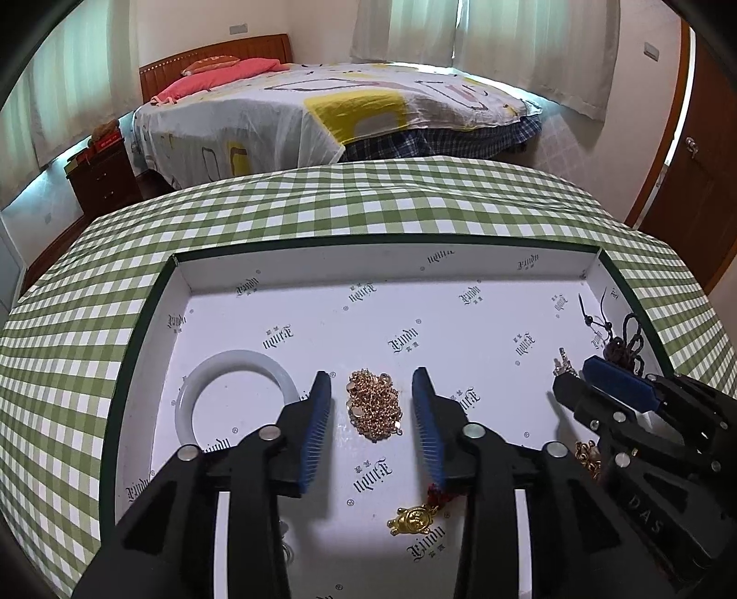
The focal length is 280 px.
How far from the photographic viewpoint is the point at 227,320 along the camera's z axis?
0.522 feet

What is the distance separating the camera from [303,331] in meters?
0.157

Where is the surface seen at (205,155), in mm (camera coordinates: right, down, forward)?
(-435, -400, 563)

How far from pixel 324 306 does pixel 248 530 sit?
13.6cm

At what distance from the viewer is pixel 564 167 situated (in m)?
1.163

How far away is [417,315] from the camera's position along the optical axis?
0.551ft

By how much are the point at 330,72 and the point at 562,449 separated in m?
1.219

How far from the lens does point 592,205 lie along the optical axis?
0.354 meters

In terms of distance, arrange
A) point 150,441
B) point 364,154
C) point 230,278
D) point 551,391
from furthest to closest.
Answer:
1. point 364,154
2. point 230,278
3. point 551,391
4. point 150,441

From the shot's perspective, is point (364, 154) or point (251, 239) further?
point (364, 154)

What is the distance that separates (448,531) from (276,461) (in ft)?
0.284

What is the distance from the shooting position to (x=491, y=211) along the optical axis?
0.240 metres

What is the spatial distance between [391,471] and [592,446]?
115 millimetres

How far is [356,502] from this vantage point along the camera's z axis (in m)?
0.102

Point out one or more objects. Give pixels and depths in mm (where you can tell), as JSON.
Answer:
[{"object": "shallow white box", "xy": [387, 263], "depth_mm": 175}, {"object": "white bangle", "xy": [235, 396]}]

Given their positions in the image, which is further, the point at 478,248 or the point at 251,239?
the point at 251,239

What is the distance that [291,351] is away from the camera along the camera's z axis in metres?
0.149

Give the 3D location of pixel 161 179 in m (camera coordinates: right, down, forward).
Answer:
(-1.498, -0.916, 1.438)
